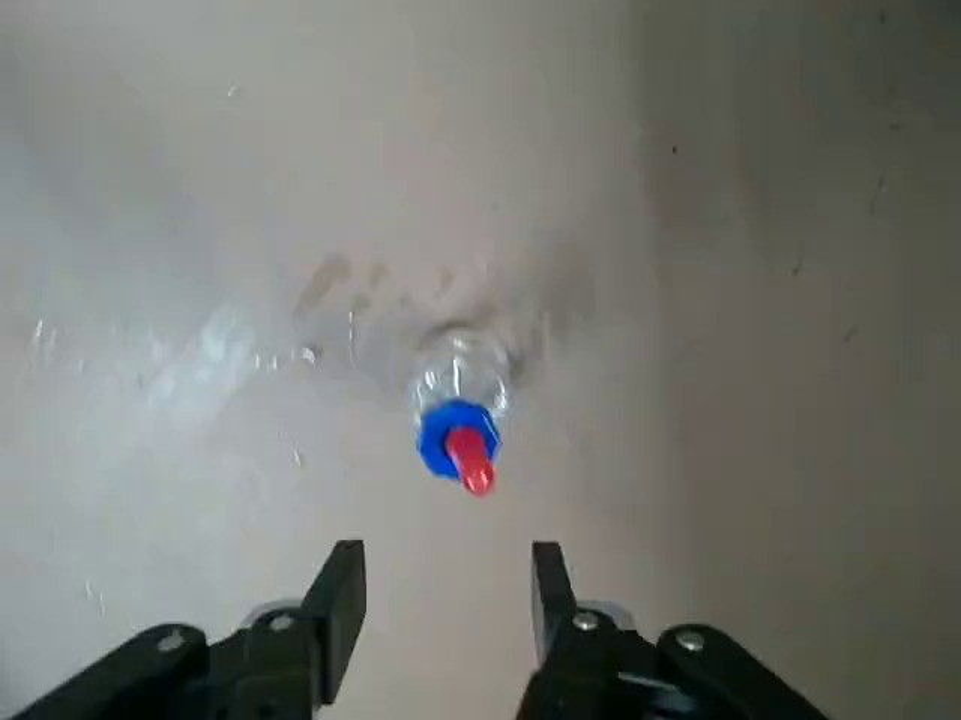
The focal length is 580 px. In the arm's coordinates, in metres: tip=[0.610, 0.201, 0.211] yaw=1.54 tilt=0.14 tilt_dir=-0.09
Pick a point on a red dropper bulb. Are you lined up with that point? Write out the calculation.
Red dropper bulb: at (466, 446)
Where the gripper would land: (464, 439)
Offset right in the picture ≈ 0.000 m
Offset up in the picture ≈ -0.002 m
Picture right, in the arm's axes = (cos(yaw), sin(yaw)) = (cos(1.54), sin(1.54)) = (0.031, 1.000)
Picture up, in the arm's axes = (-sin(yaw), cos(yaw)) = (-1.000, 0.031)
Move = offset right · picture right + offset up · picture up = 0.000 · (0.031, 1.000) + (-0.002) · (-1.000, 0.031) = (0.002, 0.000) m
Goal = tip + move = (0.610, 0.201) + (0.002, 0.000) = (0.612, 0.201) m
Distance to move = √(0.002² + 0.000²) = 0.002 m
Lined up (within 0.02 m)? 0.002 < 0.02, so yes
